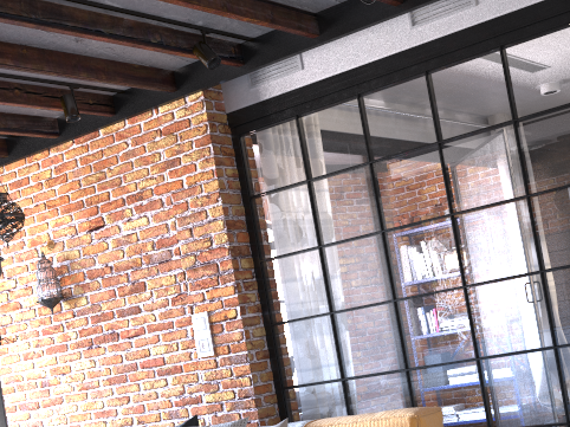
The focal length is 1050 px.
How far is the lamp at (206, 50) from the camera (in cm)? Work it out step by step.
Edges: (201, 36), (219, 66)
Real size ≈ 18.0 cm
Size in the image = √((219 − 201)² + (66 − 36)²) = 35 px
Distance = focal length × real size / size in the image = 1050 × 18.0 / 35 = 540.0 cm
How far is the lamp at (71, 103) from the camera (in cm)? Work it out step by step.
Edges: (67, 89), (76, 122)
Real size ≈ 19.4 cm
Size in the image = √((76 − 67)² + (122 − 89)²) = 34 px
Distance = focal length × real size / size in the image = 1050 × 19.4 / 34 = 599.1 cm
